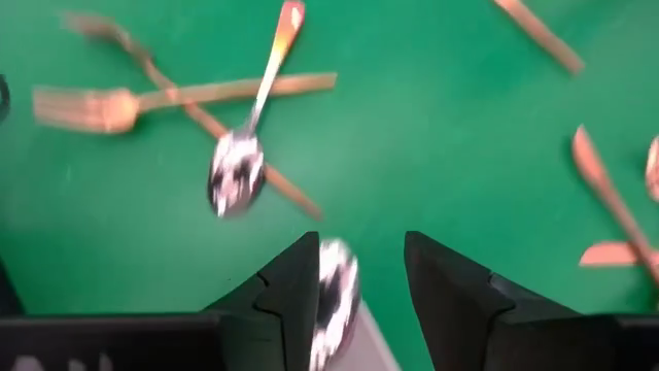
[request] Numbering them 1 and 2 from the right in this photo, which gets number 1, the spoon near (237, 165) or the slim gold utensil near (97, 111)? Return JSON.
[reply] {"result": "the spoon"}
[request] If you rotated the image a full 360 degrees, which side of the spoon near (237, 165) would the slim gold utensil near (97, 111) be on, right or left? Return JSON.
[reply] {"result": "left"}
